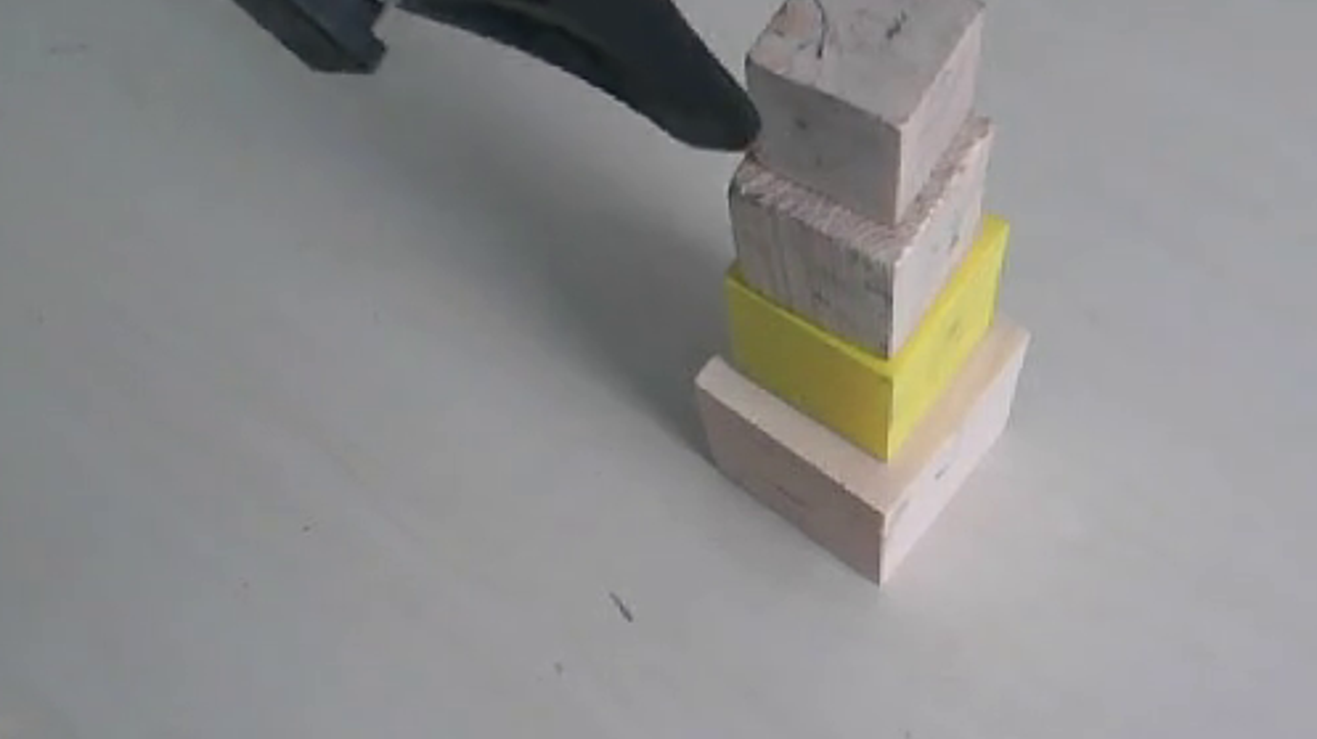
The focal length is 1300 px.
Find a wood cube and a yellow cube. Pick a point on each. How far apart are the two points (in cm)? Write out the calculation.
Wood cube: pixel (862, 64), depth ≈ 28.9 cm
Yellow cube: pixel (867, 395), depth ≈ 38.1 cm
Gap across the image ≈ 6.4 cm
Depth gap = 38.1 - 28.9 = 9.2 cm
Total distance = sqrt(gap across the image^2 + depth gap^2) = sqrt(6.4^2 + 9.2^2) = 11.2 cm
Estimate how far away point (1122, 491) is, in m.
0.494
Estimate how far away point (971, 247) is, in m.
0.375
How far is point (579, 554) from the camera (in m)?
0.503
